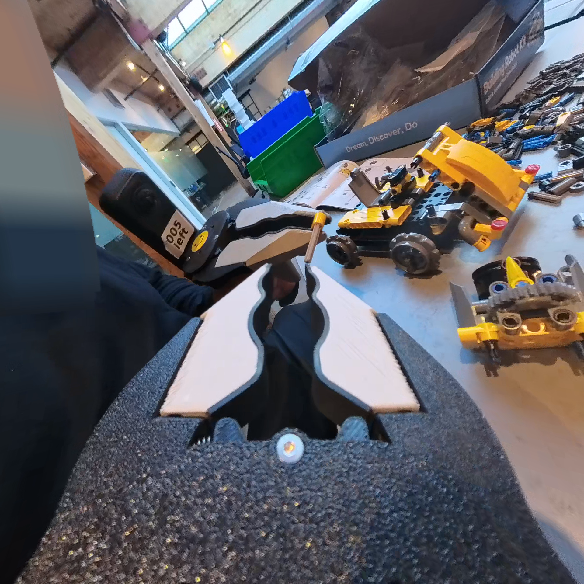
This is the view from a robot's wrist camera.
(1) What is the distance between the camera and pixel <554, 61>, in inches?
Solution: ~13.2 in
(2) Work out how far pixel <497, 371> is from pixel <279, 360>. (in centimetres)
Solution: ~15.9 cm
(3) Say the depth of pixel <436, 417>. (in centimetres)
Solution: ~6.2 cm
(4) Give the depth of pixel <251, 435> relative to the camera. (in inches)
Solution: ~6.8 in
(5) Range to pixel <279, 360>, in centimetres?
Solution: ~23.1 cm
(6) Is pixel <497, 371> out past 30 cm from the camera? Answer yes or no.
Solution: no
